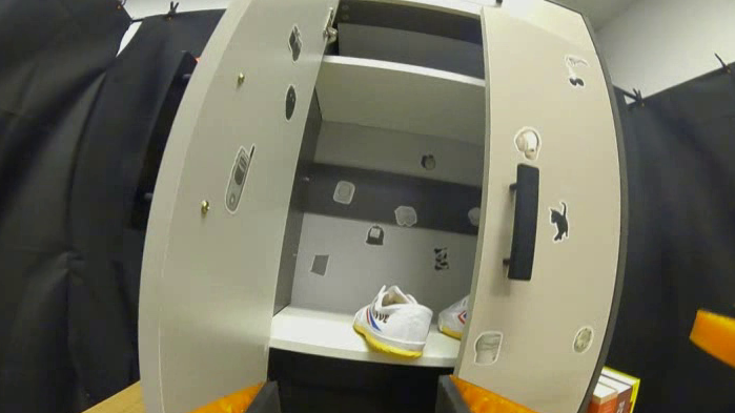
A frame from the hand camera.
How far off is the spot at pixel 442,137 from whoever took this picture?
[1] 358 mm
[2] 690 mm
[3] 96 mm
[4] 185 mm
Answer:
2
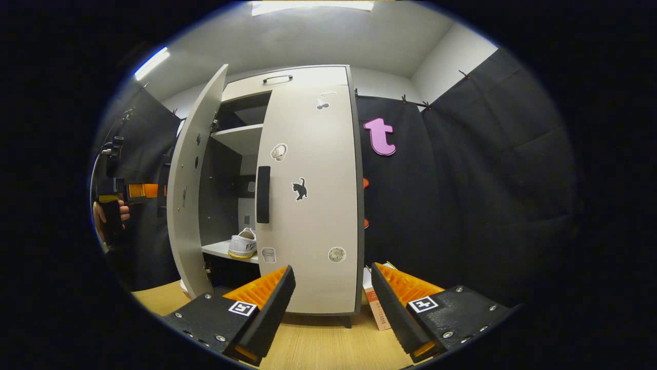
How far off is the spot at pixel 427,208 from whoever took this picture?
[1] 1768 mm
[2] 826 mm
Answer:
2
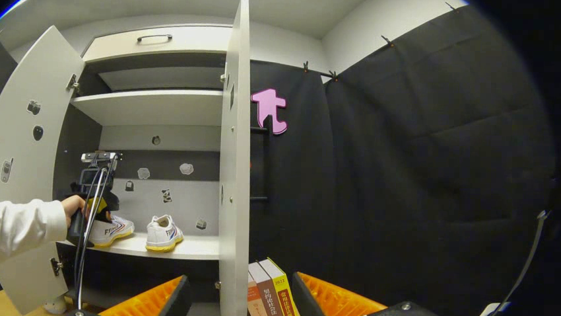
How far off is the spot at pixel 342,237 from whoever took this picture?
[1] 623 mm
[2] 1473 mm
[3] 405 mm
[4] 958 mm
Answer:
4
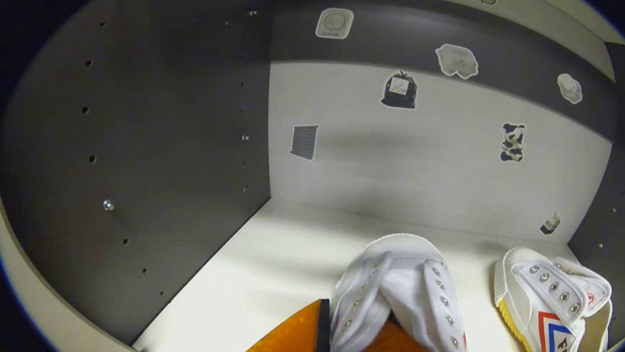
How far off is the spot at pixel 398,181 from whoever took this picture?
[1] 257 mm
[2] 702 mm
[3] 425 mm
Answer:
1
